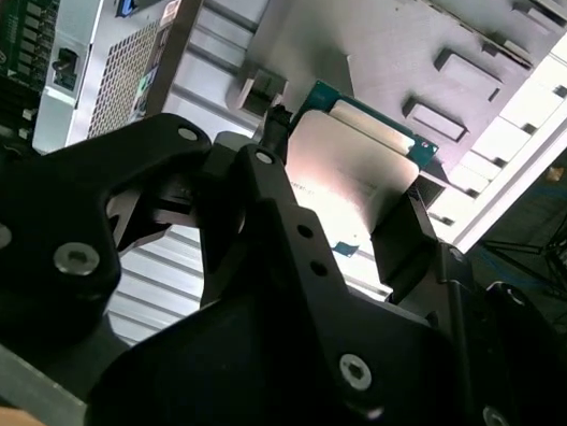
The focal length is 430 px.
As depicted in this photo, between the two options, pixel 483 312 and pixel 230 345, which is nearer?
pixel 230 345

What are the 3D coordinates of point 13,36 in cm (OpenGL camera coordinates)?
(-21.4, 14.0, -33.4)

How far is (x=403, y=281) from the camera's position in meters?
0.132

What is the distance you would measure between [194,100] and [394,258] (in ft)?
0.959

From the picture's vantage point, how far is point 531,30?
0.323 meters

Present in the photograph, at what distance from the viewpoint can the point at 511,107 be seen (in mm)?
367

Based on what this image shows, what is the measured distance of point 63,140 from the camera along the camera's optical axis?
222mm

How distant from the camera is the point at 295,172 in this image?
14.8 cm

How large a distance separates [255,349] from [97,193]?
0.042 meters

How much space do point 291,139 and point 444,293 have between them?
72mm

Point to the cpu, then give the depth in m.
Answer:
(347, 171), 0.148 m

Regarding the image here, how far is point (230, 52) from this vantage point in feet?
1.150

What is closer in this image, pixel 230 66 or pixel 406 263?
pixel 406 263

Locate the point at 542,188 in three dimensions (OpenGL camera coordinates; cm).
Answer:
(83.1, 7.7, -132.5)

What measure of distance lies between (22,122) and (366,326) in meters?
0.388

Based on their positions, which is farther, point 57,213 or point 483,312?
point 483,312

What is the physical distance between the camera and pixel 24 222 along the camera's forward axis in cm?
6.9

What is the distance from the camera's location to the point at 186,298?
0.548 meters
